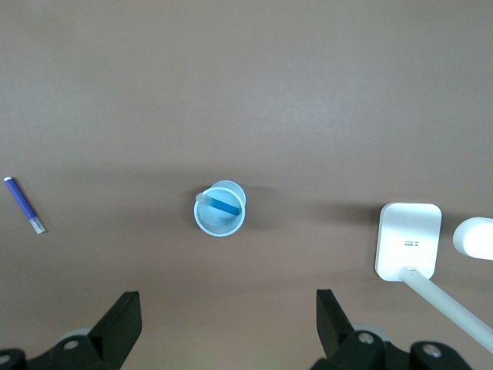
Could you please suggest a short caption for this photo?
Robot gripper above a sparse tabletop
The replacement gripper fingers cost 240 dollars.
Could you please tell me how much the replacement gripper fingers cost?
The replacement gripper fingers cost 240 dollars.
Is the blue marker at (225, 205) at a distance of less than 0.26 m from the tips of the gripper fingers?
No
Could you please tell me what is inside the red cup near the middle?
The cup is light blue; a pen-like item.
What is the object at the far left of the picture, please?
It is a blue and white marker or pen.
